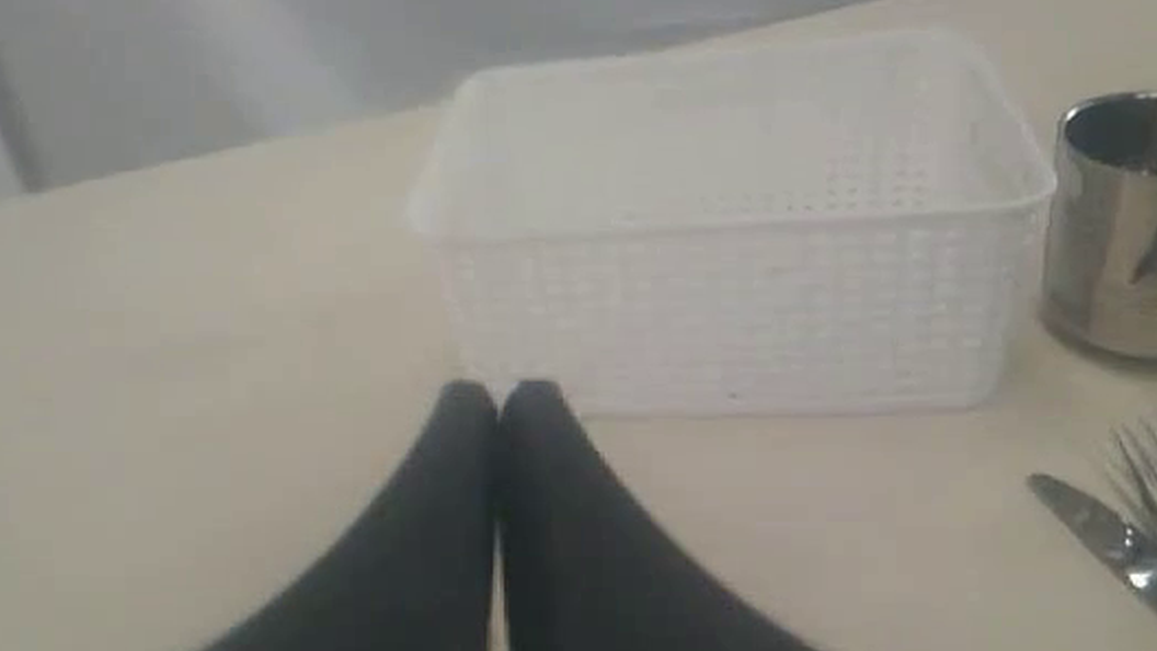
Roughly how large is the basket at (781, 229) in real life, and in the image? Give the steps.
Physical span ≈ 19.3 cm
Opposite edges: (429, 240), (1040, 214)
Span in pixels = √((1040 - 429)² + (240 - 214)²) = 612 px
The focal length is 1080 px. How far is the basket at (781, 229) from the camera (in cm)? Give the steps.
Distance = focal length × physical span / span in pixels = 1080 × 19.3 / 612 = 34.1 cm
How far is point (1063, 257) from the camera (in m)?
0.383
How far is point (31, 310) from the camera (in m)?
0.542
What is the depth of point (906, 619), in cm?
31.7
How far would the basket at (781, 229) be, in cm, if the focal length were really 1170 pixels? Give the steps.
Distance = focal length × physical span / span in pixels = 1170 × 19.3 / 612 = 36.9 cm
